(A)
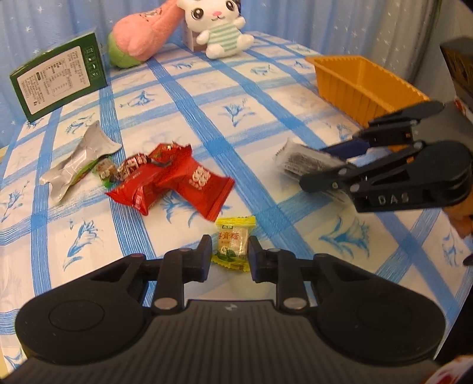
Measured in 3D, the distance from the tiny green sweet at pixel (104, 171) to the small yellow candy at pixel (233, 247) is 16.0 cm.
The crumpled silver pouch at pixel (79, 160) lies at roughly 21.4 cm from the camera.
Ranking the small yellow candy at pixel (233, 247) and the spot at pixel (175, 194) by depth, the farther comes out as the spot at pixel (175, 194).
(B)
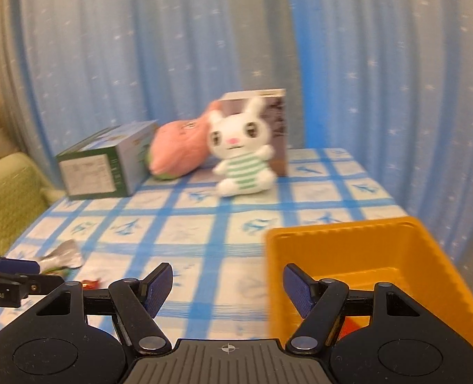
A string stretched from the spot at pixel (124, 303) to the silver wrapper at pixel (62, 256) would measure 39.5 cm.
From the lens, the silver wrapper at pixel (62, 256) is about 36.2 cm away.
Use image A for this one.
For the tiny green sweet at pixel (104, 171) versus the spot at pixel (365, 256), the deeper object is the tiny green sweet at pixel (104, 171).
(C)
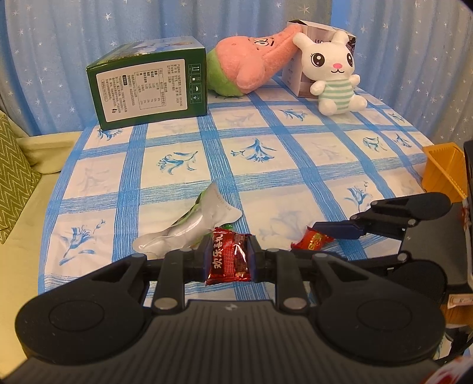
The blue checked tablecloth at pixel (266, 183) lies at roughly 27.0 cm from the camera.
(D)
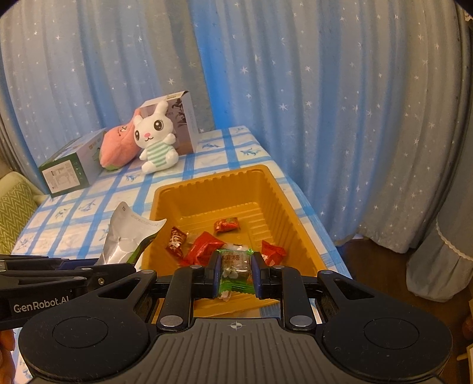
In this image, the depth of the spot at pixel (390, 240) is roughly 104.6 cm.
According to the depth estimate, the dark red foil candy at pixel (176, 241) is 33.7 cm from the camera.
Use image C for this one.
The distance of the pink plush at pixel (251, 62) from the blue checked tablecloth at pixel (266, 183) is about 25.7 cm.
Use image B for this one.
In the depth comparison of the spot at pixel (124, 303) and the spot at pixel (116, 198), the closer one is the spot at pixel (124, 303).
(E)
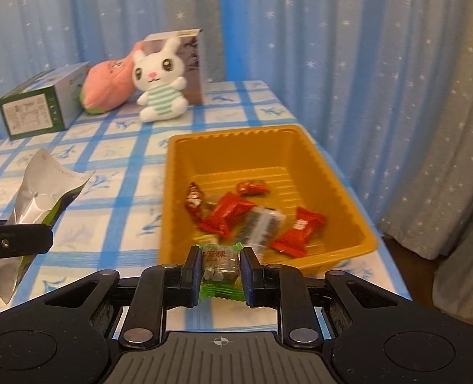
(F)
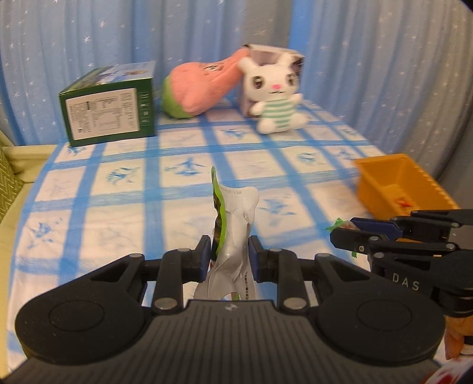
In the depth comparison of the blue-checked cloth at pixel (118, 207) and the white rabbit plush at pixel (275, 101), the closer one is the blue-checked cloth.
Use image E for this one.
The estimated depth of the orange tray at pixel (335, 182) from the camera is 33.6 cm.
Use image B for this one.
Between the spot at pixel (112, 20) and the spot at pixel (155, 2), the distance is 18.8 cm.
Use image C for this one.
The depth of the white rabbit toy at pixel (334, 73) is 35.8 cm.
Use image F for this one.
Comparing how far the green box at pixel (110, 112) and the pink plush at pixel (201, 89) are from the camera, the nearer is the green box.
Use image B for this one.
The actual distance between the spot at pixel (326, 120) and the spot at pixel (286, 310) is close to 62.4 cm.
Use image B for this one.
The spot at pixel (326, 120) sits 71.4 cm from the camera.
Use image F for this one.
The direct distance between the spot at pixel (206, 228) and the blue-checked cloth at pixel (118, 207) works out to 13.0 cm.
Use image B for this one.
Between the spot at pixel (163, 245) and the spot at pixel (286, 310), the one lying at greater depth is the spot at pixel (163, 245).
